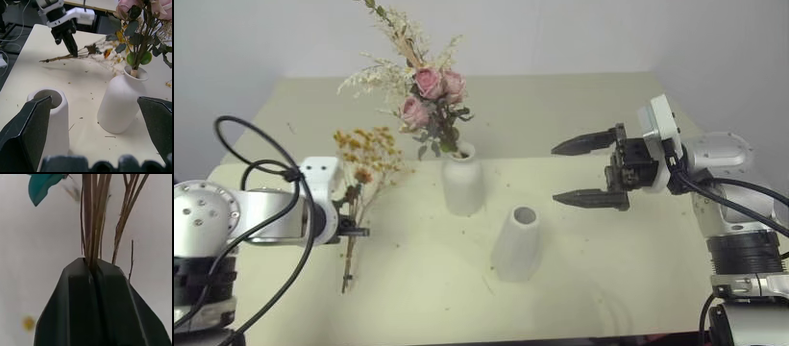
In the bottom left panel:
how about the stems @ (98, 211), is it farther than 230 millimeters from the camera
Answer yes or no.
no
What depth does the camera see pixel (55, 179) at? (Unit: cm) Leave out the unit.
10.3
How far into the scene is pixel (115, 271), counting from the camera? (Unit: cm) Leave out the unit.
8.6
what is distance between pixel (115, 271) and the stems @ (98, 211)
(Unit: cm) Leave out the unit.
2.3
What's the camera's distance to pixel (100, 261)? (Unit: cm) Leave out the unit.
9.4
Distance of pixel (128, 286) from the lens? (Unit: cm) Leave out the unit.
8.0
